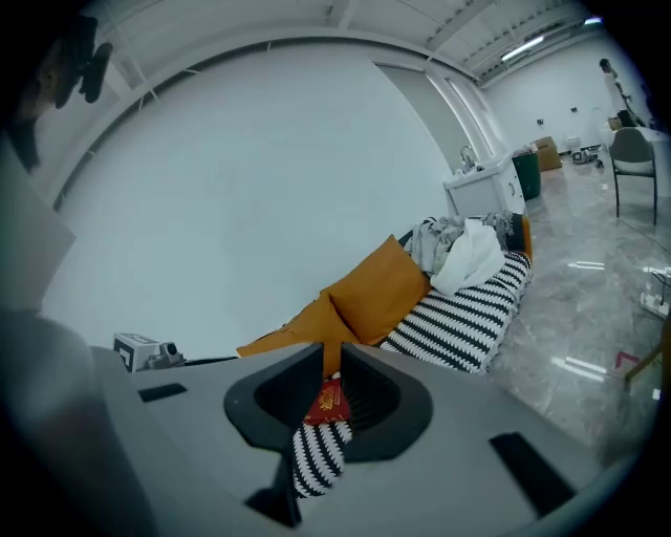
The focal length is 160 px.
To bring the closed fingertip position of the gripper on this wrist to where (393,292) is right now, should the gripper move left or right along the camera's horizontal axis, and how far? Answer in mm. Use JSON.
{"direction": "right", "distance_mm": 297}

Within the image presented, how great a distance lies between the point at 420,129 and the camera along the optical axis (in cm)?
109.3

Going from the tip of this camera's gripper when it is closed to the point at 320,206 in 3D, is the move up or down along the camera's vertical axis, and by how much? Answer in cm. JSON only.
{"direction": "up", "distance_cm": 39.9}

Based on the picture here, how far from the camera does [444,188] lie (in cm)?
117.5

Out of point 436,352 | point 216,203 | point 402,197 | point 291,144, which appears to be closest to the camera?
point 436,352

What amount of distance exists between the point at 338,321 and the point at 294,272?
35.8 cm

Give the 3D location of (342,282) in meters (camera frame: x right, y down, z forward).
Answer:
(0.032, 0.081, 0.784)

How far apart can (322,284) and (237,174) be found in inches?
30.95

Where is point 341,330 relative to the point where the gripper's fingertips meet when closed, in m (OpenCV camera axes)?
(0.031, 0.236, 0.571)

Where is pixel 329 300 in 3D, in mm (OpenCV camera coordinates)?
(-28, 158, 723)

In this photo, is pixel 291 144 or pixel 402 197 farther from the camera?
pixel 402 197

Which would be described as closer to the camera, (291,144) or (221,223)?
(221,223)

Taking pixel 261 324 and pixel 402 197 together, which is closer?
pixel 261 324

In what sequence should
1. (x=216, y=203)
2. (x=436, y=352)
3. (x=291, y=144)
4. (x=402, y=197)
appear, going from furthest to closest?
1. (x=402, y=197)
2. (x=291, y=144)
3. (x=216, y=203)
4. (x=436, y=352)

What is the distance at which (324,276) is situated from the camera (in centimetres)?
89.3

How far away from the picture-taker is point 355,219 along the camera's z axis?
3.068 ft

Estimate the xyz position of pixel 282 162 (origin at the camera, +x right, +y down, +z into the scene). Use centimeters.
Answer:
(-30.7, -60.1, 78.9)

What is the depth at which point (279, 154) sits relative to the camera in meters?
0.780

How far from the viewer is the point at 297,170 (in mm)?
819

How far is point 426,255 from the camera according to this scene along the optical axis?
33.42 inches

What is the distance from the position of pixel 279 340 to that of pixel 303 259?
43.1 centimetres

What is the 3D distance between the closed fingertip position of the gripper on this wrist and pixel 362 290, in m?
0.656

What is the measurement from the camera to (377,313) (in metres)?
0.732

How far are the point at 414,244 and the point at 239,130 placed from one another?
1288 millimetres

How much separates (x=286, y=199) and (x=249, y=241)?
0.305m

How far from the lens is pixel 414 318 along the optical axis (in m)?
0.723

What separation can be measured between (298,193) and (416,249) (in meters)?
0.769
